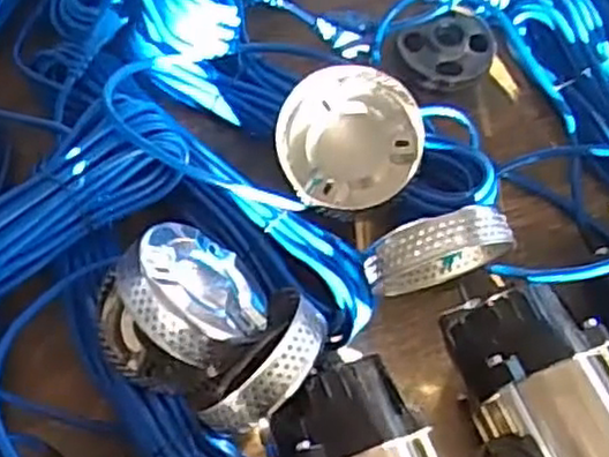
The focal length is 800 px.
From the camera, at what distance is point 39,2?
0.74 meters

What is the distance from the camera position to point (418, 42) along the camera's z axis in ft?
2.40

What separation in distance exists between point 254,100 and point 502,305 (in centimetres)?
29.0

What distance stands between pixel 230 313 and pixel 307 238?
0.10 m

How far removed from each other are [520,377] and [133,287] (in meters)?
0.25

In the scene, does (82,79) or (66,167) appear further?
(82,79)

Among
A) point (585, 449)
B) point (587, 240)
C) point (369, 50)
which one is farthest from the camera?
point (369, 50)

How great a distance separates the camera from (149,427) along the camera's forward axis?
53.6cm

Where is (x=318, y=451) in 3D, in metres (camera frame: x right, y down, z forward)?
(0.009, 0.136, 0.486)

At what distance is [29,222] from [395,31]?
0.37 metres

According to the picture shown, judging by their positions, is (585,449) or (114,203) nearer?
(585,449)

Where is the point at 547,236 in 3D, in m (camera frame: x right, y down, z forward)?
(0.205, 0.006, 0.675)

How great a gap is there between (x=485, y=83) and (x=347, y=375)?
34.9 cm

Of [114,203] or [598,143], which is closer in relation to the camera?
[114,203]

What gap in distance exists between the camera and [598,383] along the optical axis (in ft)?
1.73

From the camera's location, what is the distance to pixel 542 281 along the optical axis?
543 mm

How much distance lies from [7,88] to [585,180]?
20.51 inches

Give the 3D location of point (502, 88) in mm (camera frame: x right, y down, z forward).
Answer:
(181, -128, 731)

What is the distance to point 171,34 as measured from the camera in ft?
2.17

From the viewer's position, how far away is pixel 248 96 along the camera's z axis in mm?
697

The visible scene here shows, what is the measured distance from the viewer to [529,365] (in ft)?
1.68

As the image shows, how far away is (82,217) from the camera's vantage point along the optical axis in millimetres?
578

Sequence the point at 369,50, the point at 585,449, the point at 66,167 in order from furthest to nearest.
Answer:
the point at 369,50 > the point at 66,167 > the point at 585,449
